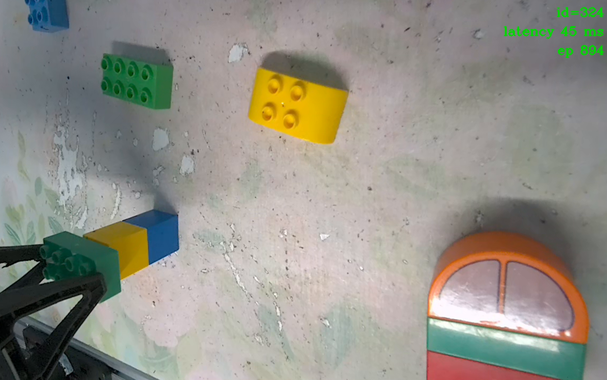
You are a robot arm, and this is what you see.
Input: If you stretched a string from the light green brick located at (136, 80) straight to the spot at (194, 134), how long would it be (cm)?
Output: about 6.2 cm
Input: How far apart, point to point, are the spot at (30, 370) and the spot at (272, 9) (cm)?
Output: about 25.3 cm
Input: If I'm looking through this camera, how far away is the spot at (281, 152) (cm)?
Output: about 25.9 cm
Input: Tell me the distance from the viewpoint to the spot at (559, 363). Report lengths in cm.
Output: about 18.8 cm
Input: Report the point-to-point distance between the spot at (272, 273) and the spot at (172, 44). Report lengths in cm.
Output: about 18.8 cm
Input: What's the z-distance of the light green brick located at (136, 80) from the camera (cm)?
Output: about 27.4 cm
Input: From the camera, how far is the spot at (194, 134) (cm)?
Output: about 28.7 cm
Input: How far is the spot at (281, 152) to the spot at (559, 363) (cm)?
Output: about 17.7 cm
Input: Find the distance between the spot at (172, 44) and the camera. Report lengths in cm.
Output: about 28.0 cm
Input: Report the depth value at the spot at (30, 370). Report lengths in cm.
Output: about 17.2 cm
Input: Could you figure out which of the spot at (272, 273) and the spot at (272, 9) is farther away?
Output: the spot at (272, 273)
